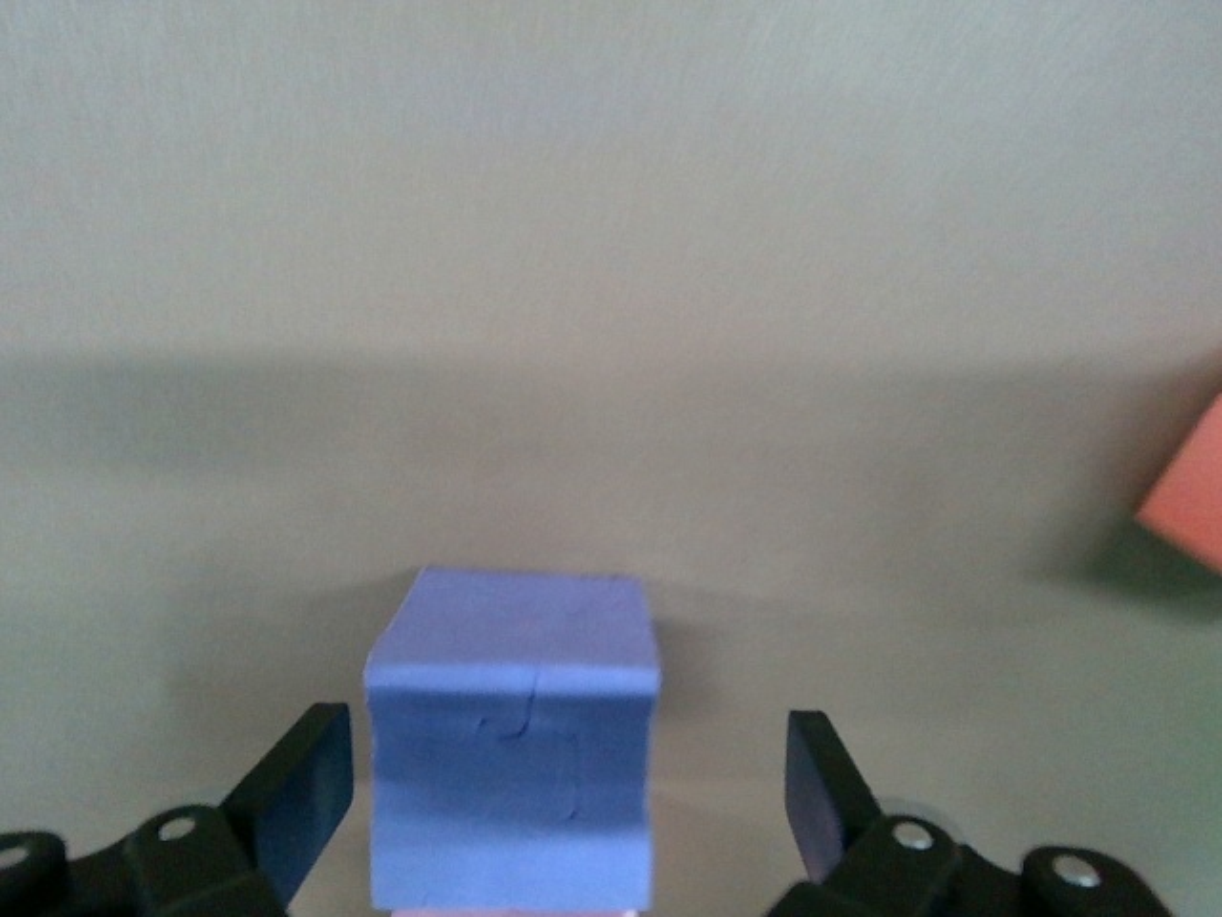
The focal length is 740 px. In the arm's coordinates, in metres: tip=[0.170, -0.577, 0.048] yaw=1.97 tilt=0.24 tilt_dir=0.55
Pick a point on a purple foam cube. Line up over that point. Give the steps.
Purple foam cube: at (512, 765)
Where the gripper would land: (570, 746)
Offset right in the image ≈ -0.012 m
Offset up in the image ≈ 0.002 m
Image right, in the arm's axes = (cos(yaw), sin(yaw)) = (cos(1.97), sin(1.97)) = (-0.389, 0.921)
Image up, in the arm's axes = (-sin(yaw), cos(yaw)) = (-0.921, -0.389)
Move = offset right · image right + offset up · image up = -0.012 · (-0.389, 0.921) + 0.002 · (-0.921, -0.389) = (0.003, -0.012) m
New position = tip + move = (0.170, -0.577) + (0.003, -0.012) = (0.173, -0.589) m
Distance to move = √(0.003² + (-0.012)²) = 0.012 m
Lined up already (within 0.02 m)? 0.012 < 0.02, so yes
